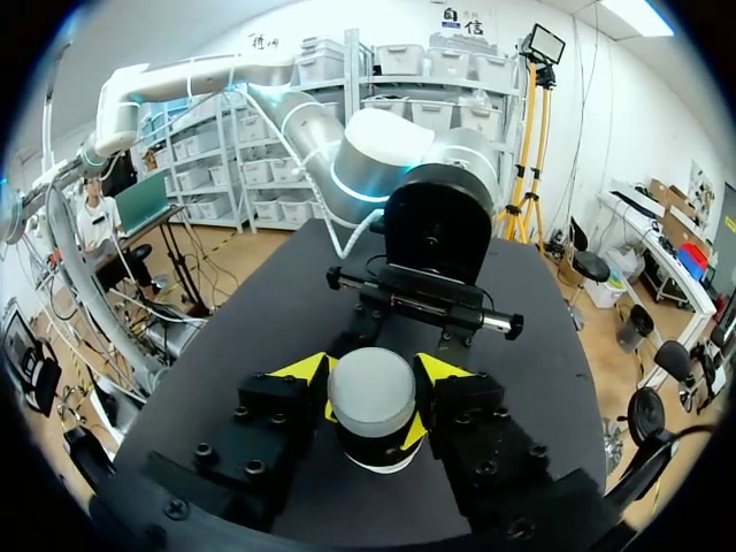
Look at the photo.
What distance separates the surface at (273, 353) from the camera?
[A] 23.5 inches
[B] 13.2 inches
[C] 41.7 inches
[B]
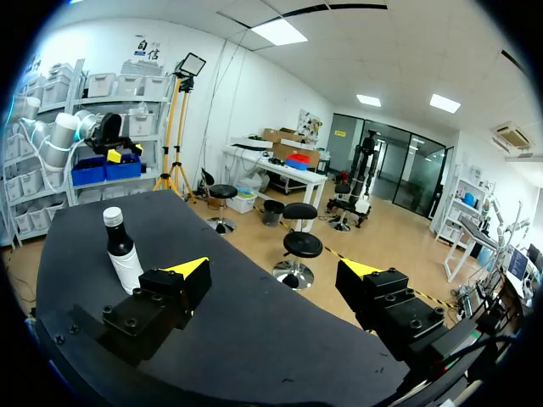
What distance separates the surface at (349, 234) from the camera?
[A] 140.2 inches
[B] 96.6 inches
[B]
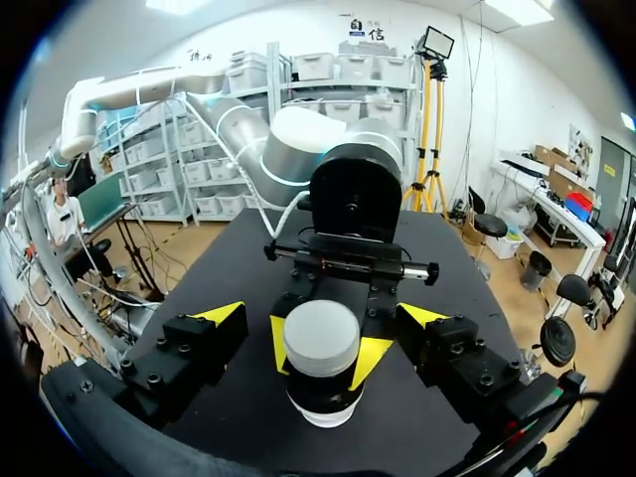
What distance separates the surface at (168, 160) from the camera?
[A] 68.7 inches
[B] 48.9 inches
[A]
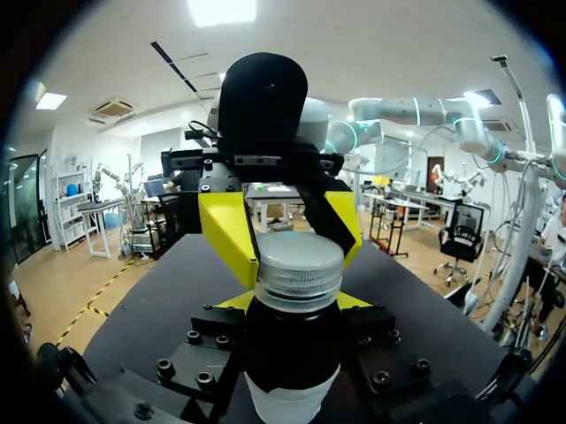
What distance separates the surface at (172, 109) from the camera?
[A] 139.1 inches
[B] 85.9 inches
[A]
